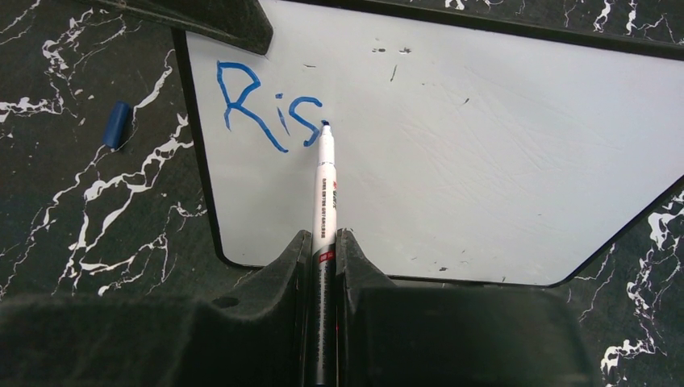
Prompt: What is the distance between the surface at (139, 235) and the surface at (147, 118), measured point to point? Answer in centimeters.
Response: 10.5 cm

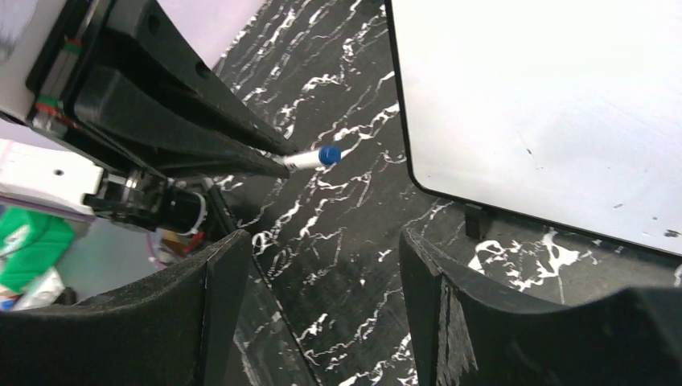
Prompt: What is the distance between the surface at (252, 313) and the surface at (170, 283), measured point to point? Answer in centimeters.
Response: 34.9 cm

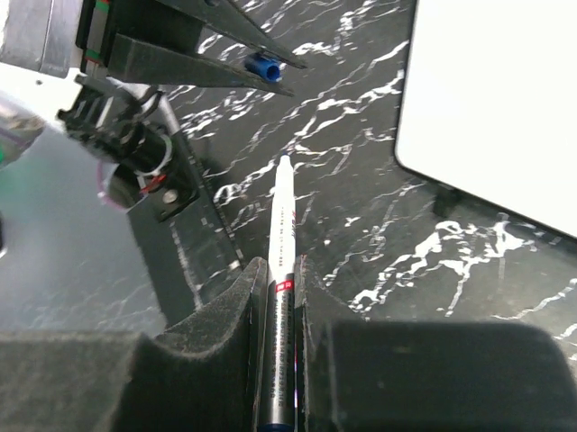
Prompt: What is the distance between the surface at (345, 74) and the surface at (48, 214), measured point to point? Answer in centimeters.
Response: 52.1 cm

